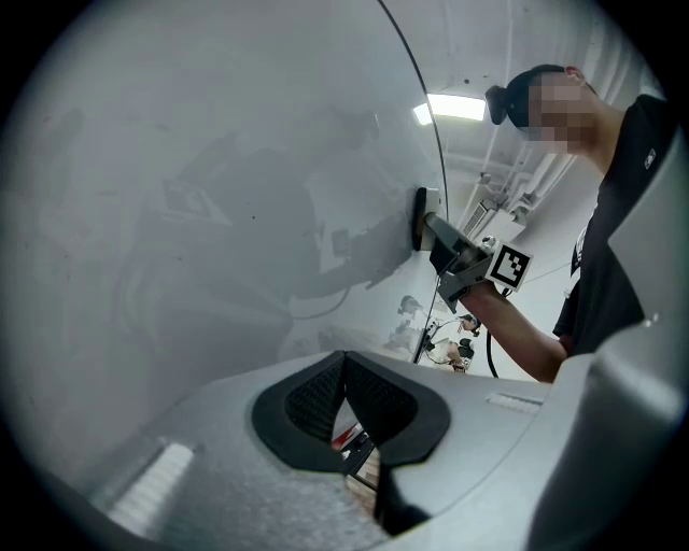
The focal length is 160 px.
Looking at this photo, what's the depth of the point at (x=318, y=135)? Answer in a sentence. Along the camera's viewing axis, the point at (x=318, y=135) is 0.094 m out.
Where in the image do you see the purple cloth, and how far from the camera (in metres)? I can't tell, because I don't see any purple cloth.
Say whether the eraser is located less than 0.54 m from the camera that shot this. yes
